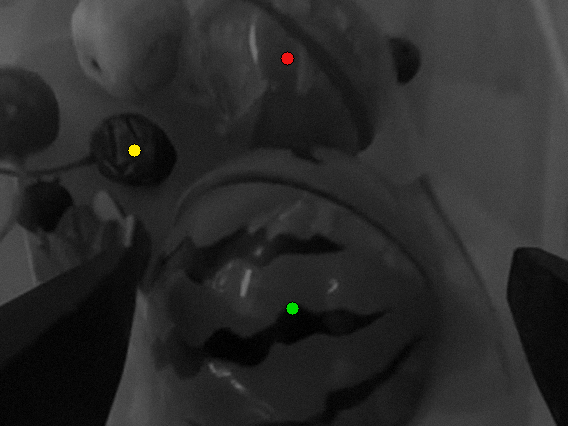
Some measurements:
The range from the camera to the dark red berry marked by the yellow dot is 167 mm.
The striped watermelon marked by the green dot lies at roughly 104 mm from the camera.
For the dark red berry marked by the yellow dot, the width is 24 mm.
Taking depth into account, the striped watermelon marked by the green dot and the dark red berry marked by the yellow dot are 80 mm apart.
